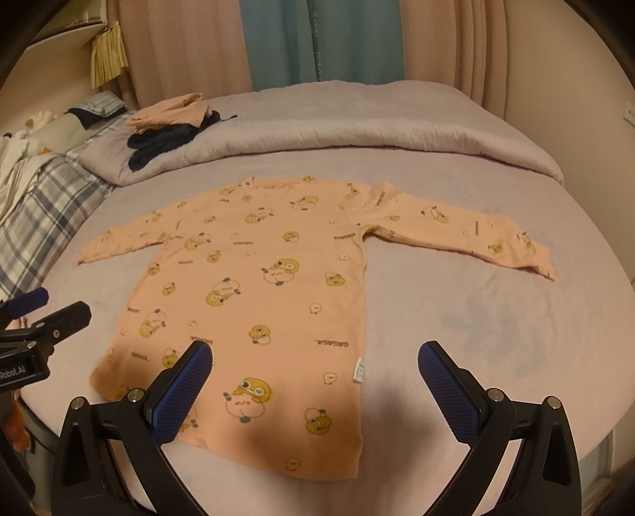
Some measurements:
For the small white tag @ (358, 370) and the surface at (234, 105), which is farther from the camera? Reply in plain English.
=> In this photo, of the small white tag @ (358, 370) and the surface at (234, 105), the more distant one is the surface at (234, 105).
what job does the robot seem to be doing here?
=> folding laundry
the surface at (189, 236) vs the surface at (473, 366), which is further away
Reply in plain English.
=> From the camera's viewpoint, the farther of the surface at (189, 236) and the surface at (473, 366) is the surface at (189, 236).
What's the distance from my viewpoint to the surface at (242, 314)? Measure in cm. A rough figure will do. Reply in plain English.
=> The camera is separated from the surface at (242, 314) by 24 cm.
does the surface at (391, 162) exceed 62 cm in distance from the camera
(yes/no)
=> No
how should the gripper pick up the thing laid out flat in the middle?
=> pinch the edges gently, don't yank it
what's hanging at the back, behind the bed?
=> pink and teal curtains
